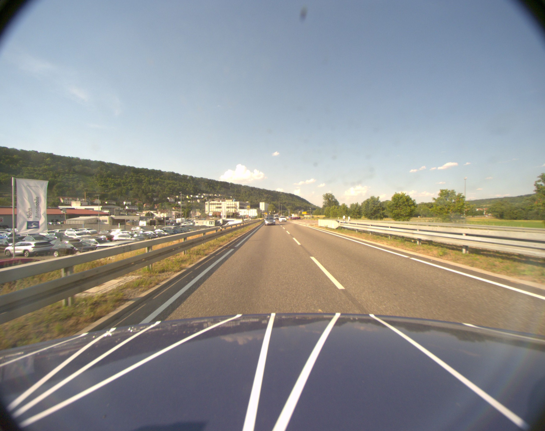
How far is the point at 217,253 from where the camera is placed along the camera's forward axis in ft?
27.3

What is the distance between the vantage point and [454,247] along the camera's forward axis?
6302 mm

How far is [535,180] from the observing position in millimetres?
23744

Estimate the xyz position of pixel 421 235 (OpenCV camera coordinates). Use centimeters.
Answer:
(620, 74, 804)

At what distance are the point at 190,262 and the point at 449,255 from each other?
32.1 feet

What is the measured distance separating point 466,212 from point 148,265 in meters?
48.2

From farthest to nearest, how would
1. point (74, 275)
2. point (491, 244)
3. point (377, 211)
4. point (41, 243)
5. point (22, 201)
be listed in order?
point (377, 211), point (41, 243), point (22, 201), point (491, 244), point (74, 275)

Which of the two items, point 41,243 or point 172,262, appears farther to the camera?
point 41,243

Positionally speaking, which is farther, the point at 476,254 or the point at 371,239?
the point at 371,239

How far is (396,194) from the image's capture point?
5181cm

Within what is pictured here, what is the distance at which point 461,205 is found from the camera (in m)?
34.5

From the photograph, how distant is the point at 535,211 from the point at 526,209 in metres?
0.91

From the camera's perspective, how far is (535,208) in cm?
2327

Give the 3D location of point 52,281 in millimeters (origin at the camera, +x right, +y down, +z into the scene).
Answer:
(-3181, 910, 2748)

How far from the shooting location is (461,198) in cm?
3504

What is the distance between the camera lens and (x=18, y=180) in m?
13.7

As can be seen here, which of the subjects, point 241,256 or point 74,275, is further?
point 241,256

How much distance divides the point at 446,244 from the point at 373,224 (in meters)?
39.1

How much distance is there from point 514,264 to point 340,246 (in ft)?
21.0

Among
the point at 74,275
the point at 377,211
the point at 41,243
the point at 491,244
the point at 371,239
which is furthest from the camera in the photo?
the point at 377,211

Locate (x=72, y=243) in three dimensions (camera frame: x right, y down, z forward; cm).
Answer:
(-2170, 282, 2067)

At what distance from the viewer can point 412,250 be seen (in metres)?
8.68

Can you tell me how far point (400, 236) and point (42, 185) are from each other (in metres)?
24.2
